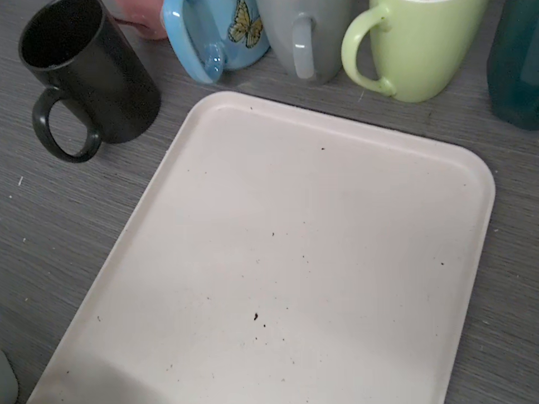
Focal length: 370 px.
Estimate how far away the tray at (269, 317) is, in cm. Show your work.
Real span: about 27.5 cm
Edges: (118, 239), (442, 403)
Span in the image = sqrt((442 - 118)^2 + (403 - 239)^2) = 363 px
Distance from the camera = focal length * real span / span in the image = 370 * 27.5 / 363 = 28.0 cm
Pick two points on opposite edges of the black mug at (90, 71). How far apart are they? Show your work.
Real span: about 9.3 cm
Edges: (33, 108), (130, 46)
Span in the image = sqrt((130 - 33)^2 + (108 - 46)^2) = 115 px
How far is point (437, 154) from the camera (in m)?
0.298
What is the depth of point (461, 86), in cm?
32.6
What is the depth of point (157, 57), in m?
0.416
